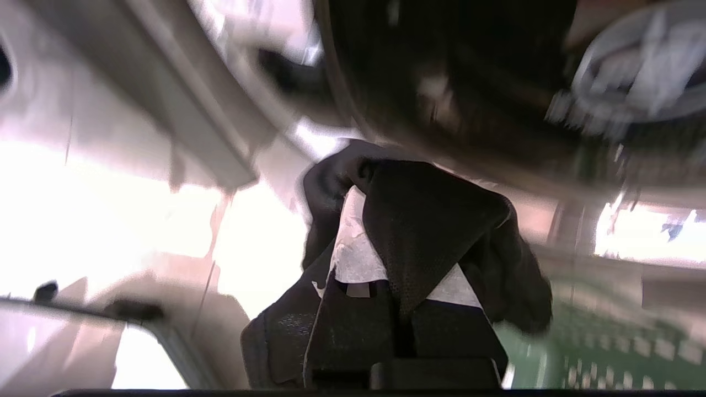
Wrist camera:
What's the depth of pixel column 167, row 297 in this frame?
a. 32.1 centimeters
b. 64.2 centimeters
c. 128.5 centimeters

b. 64.2 centimeters

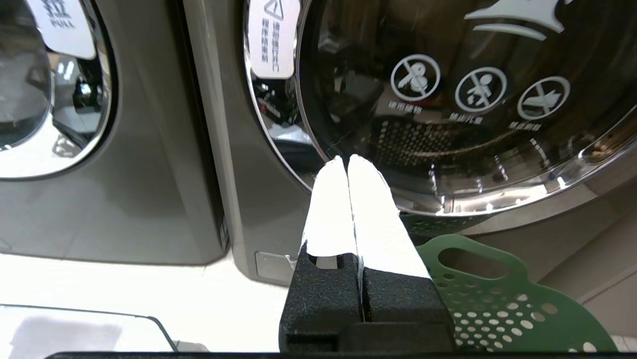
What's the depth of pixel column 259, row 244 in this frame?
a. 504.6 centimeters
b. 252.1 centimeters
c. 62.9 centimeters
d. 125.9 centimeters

c. 62.9 centimeters

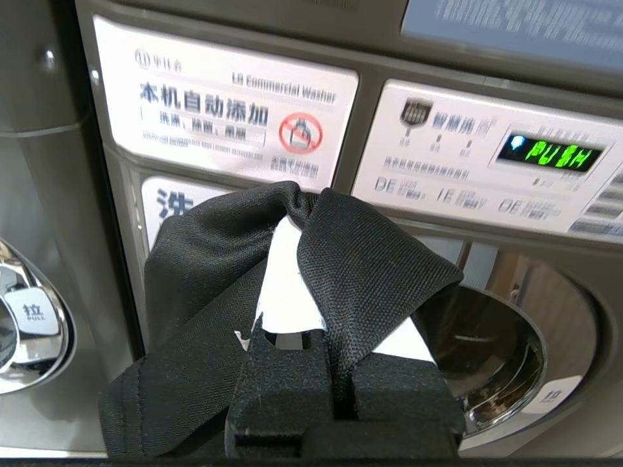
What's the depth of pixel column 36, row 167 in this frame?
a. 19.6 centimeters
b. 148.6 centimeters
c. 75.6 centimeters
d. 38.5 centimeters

d. 38.5 centimeters

